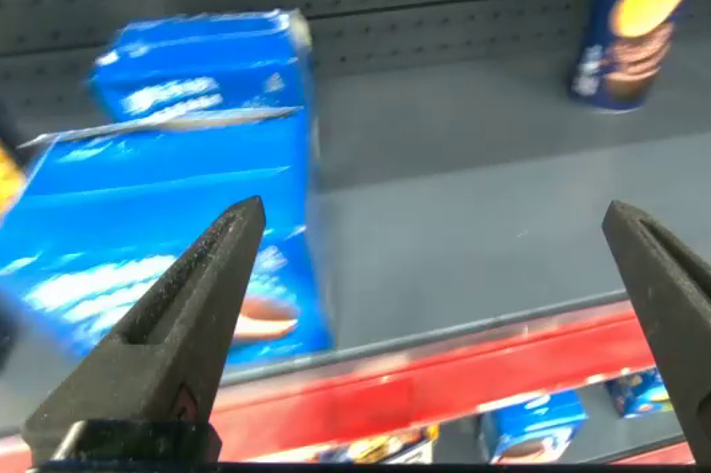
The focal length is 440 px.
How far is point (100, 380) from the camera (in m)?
0.069
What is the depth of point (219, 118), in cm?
19.4
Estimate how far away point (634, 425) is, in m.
0.586
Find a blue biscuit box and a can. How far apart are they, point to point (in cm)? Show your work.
Blue biscuit box: at (205, 63), depth ≈ 24.2 cm
Can: at (632, 16), depth ≈ 30.1 cm
Offset across the image ≈ 27.7 cm
Depth offset = 30.1 - 24.2 = 5.9 cm
Straight-line distance = sqrt(offset across the image^2 + depth offset^2) = sqrt(27.7^2 + 5.9^2) = 28.3 cm
